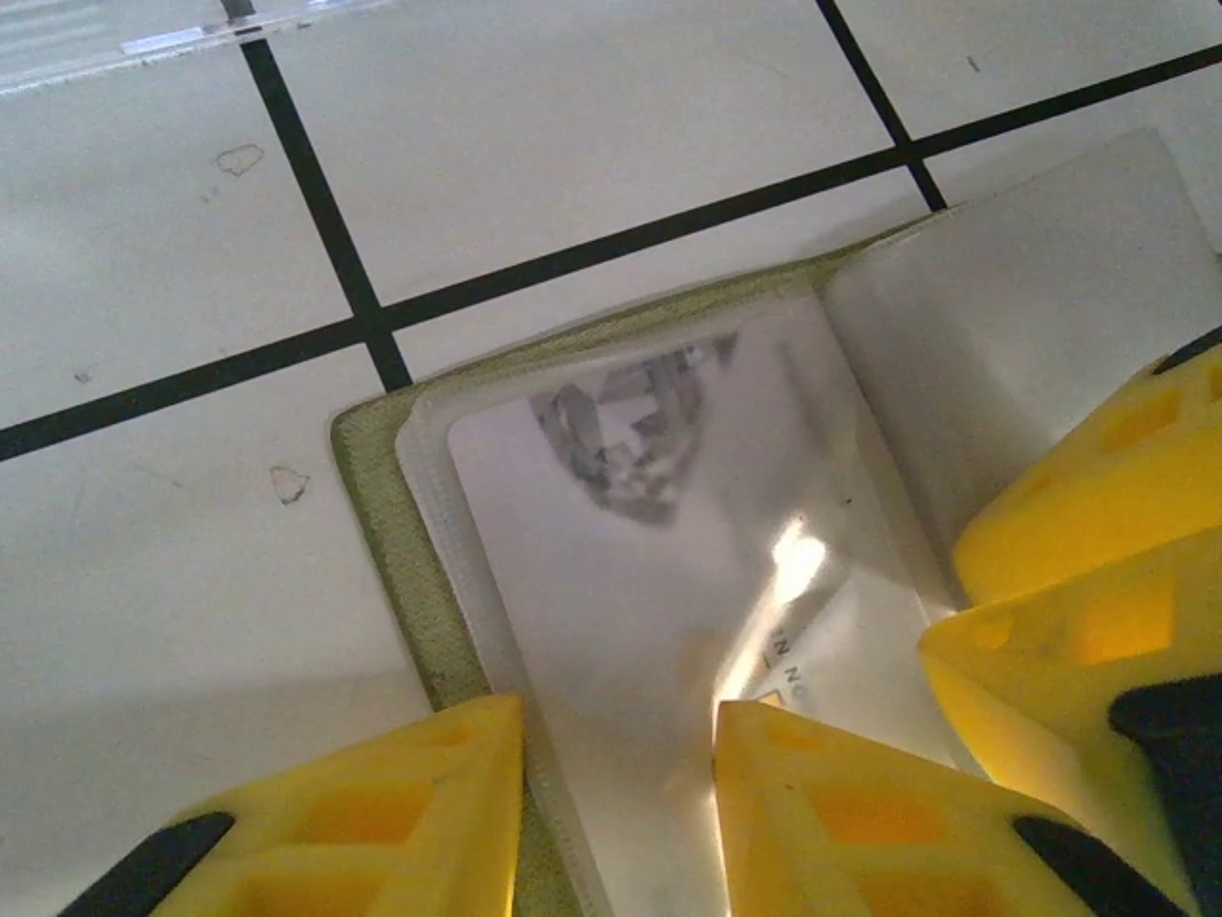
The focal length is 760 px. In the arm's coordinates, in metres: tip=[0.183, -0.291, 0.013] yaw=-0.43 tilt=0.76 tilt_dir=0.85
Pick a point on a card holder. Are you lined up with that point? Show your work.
Card holder: at (375, 480)
Spot straight below the gripper: (610, 735)
Gap right in the image: about -0.032 m
Gap up in the image: about 0.033 m
Image right, in the arm's axes = (cos(yaw), sin(yaw)) = (cos(-0.43), sin(-0.43)) = (0.909, -0.417)
Image up, in the arm's axes = (-sin(yaw), cos(yaw)) = (0.417, 0.909)
Move = gap right * image right + gap up * image up = -0.032 * (0.909, -0.417) + 0.033 * (0.417, 0.909) = (-0.015, 0.043) m
Target = tip + move = (0.183, -0.291) + (-0.015, 0.043) = (0.168, -0.248) m
Length of the move = sqrt((-0.015)^2 + 0.043^2) = 0.046 m
Lined up (within 0.02 m)? 0.046 >= 0.02, so no
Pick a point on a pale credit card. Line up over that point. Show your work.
Pale credit card: at (632, 574)
Spot straight below the gripper: (610, 735)
Gap right in the image: about 0.003 m
Gap up in the image: about 0.020 m
Image right, in the arm's axes = (cos(yaw), sin(yaw)) = (cos(-0.43), sin(-0.43)) = (0.909, -0.417)
Image up, in the arm's axes = (-sin(yaw), cos(yaw)) = (0.417, 0.909)
Move = gap right * image right + gap up * image up = 0.003 * (0.909, -0.417) + 0.020 * (0.417, 0.909) = (0.011, 0.017) m
Target = tip + move = (0.183, -0.291) + (0.011, 0.017) = (0.194, -0.274) m
Length of the move = sqrt(0.011^2 + 0.017^2) = 0.02025 m
Lined up already (within 0.02 m)? 0.02025 >= 0.02, so no
